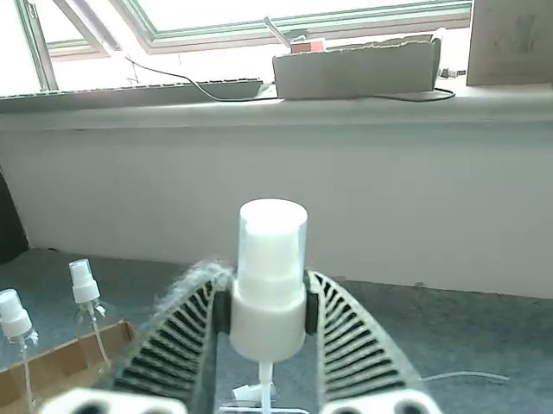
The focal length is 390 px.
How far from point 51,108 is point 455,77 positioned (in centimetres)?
56.0

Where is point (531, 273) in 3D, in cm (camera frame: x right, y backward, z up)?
(30.5, -48.6, -8.3)

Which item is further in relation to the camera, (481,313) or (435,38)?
(481,313)

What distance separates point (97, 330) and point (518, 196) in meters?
0.49

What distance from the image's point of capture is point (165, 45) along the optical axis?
92.0cm

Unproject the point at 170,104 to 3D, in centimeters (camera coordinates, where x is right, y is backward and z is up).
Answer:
(-14.8, -49.8, 13.1)

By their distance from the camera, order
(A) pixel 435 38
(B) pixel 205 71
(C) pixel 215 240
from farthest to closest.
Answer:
(B) pixel 205 71 > (C) pixel 215 240 > (A) pixel 435 38

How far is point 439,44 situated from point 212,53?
0.66m

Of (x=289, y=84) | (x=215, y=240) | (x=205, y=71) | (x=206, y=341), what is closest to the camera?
(x=206, y=341)

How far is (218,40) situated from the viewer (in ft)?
2.87

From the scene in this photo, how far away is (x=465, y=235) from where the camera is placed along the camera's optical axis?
0.49 metres

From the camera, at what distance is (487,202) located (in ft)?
1.52

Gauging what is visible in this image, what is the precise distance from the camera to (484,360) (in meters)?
0.41

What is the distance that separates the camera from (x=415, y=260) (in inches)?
20.65

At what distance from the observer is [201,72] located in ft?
3.11

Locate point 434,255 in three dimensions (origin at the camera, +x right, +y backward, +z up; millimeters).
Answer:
(194, -514, -64)

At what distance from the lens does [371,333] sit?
9.6 centimetres

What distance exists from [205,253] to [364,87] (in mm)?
365

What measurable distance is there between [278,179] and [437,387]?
1.006 feet

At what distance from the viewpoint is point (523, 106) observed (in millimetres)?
395

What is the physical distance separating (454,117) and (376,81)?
0.09 metres

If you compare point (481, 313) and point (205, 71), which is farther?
point (205, 71)
